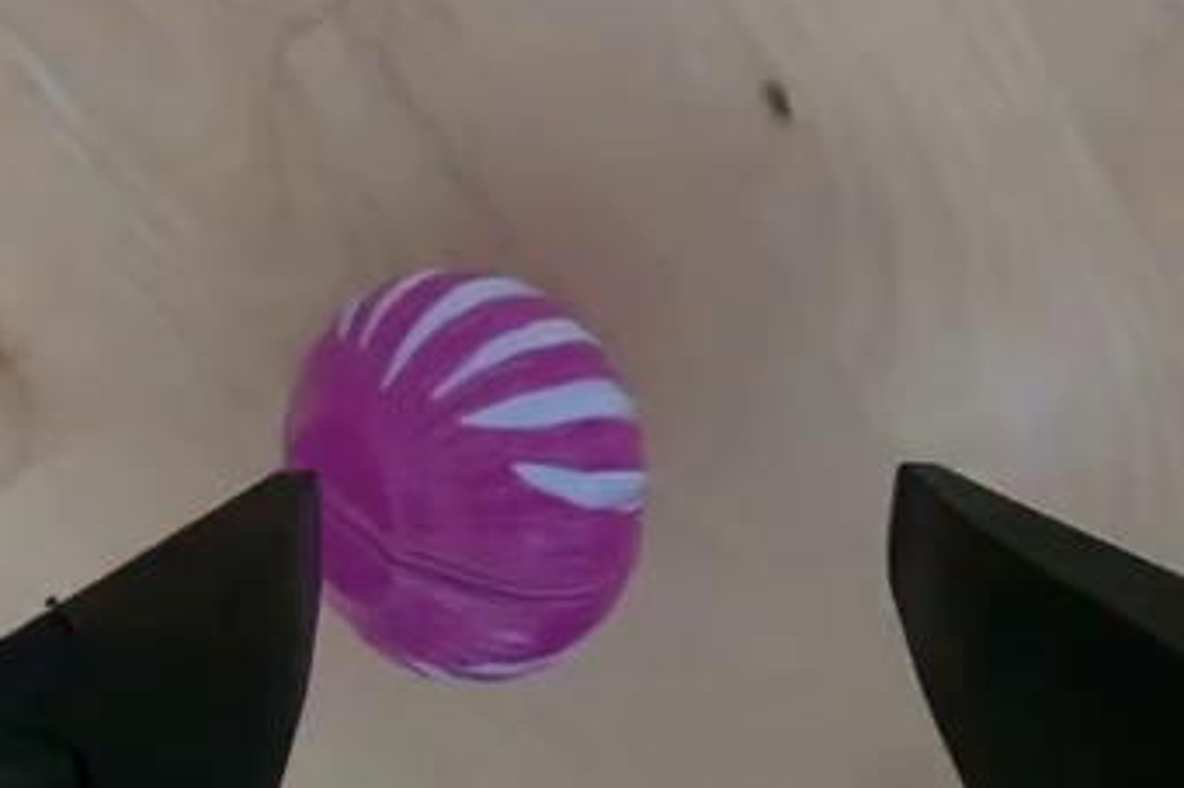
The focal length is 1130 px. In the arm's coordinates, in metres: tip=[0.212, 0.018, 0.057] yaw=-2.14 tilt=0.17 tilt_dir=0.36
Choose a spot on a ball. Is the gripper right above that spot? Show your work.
Ball: pixel (463, 414)
Spot straight below the gripper: (606, 438)
Error right in the image ≈ -0.017 m
Error up in the image ≈ 0.004 m
Image right, in the arm's axes = (cos(yaw), sin(yaw)) = (cos(-2.14), sin(-2.14)) = (-0.539, -0.842)
Image up, in the arm's axes = (-sin(yaw), cos(yaw)) = (0.842, -0.539)
Move = error right · image right + error up · image up = -0.017 · (-0.539, -0.842) + 0.004 · (0.842, -0.539) = (0.013, 0.012) m
Goal = tip + move = (0.212, 0.018) + (0.013, 0.012) = (0.225, 0.030) m
Length of the move = √(0.013² + 0.012²) = 0.018 m
Lined up (within 0.02 m)? 0.018 < 0.02, so yes
